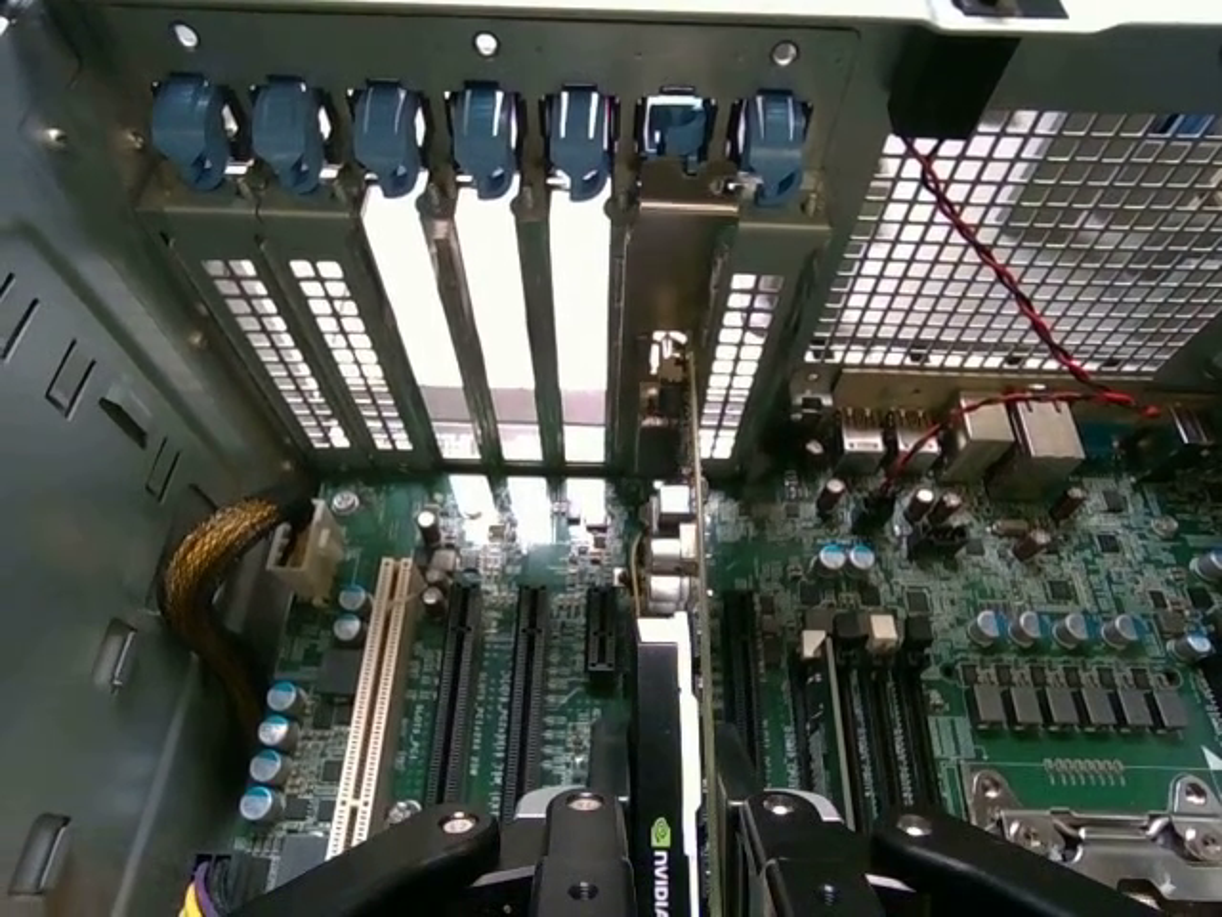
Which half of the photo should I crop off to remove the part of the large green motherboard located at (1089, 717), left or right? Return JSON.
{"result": "right"}

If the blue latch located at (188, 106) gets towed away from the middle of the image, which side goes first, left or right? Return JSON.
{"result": "left"}

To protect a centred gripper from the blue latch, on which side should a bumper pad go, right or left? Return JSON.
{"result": "left"}

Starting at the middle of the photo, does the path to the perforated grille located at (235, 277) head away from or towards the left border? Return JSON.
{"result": "towards"}

